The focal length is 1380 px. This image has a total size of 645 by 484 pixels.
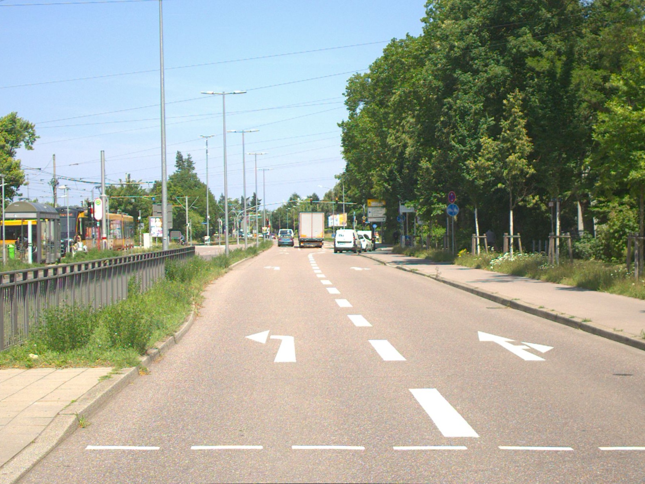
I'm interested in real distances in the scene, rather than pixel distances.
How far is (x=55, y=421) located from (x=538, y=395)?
475 centimetres

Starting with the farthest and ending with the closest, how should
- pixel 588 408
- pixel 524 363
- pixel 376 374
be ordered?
1. pixel 524 363
2. pixel 376 374
3. pixel 588 408

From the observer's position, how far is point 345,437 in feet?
33.5

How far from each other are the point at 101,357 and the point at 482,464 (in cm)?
654

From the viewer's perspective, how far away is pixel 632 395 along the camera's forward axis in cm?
1289

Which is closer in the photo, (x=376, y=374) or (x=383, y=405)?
(x=383, y=405)

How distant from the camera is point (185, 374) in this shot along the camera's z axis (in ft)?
47.7

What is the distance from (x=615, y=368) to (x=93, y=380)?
5.94 metres

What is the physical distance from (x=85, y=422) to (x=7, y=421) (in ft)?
1.93

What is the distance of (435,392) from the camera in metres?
13.0

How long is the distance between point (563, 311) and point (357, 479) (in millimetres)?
16543

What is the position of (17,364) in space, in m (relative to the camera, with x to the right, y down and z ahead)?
(-3.15, 1.25, 14.19)

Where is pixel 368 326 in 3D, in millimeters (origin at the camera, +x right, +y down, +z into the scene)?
(729, 1342, 21972)

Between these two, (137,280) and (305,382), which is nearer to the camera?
(305,382)

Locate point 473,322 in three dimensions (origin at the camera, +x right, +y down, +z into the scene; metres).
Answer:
(2.53, 1.33, 23.12)

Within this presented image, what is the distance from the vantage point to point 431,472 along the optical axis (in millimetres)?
8797

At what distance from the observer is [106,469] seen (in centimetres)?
878

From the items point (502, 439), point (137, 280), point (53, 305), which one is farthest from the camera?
point (137, 280)

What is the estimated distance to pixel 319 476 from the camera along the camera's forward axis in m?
8.59

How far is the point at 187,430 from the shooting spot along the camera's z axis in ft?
34.5

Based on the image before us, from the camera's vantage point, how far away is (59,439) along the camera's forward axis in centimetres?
974

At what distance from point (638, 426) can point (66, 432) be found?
440cm

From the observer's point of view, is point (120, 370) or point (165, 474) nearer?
point (165, 474)
